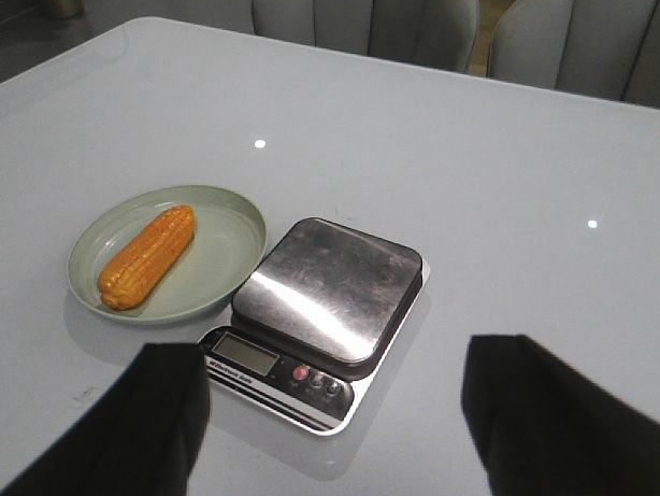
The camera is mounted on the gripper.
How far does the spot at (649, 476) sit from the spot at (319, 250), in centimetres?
Roughly 43.8 cm
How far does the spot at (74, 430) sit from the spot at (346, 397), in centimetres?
Roughly 33.8 cm
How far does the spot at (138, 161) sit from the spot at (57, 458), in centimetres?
Roughly 67.2 cm
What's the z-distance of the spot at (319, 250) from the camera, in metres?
Roughly 0.502 m
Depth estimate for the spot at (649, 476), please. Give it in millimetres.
Roughly 67 mm
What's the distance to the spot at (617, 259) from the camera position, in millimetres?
Roughly 537 mm
